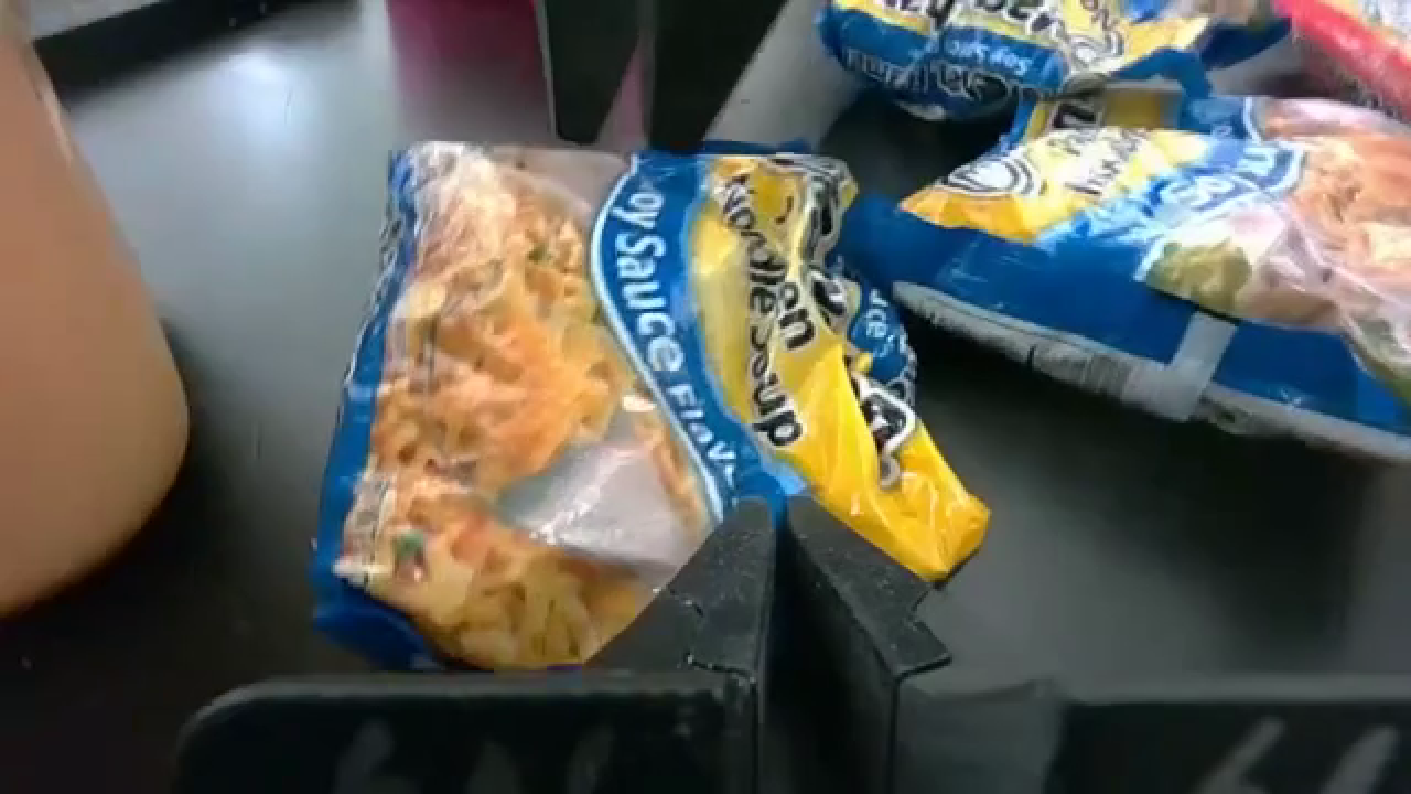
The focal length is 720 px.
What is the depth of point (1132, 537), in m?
0.125
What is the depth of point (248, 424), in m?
0.151
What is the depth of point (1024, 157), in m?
0.161
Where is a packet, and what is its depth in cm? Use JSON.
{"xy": [625, 351], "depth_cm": 11.5}
